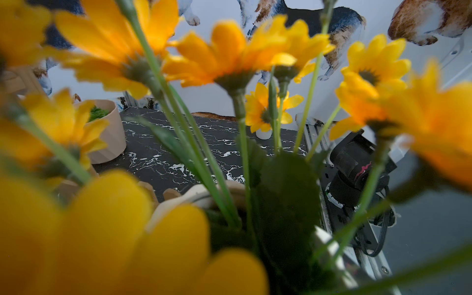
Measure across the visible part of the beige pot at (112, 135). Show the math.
Real size ≈ 15.6 cm
Opposite edges: (106, 161), (112, 101)
Apparent size = √((112 − 106)² + (161 − 101)²) = 60 px
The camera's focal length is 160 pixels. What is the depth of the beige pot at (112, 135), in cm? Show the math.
Distance from the camera = focal length × real size / apparent size = 160 × 15.6 / 60 = 41.6 cm
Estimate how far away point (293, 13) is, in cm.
46.2
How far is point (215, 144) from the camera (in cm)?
52.1
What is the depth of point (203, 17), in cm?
50.9
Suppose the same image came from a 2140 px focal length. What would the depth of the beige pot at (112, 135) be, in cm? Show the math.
Distance from the camera = focal length × real size / apparent size = 2140 × 15.6 / 60 = 556.4 cm
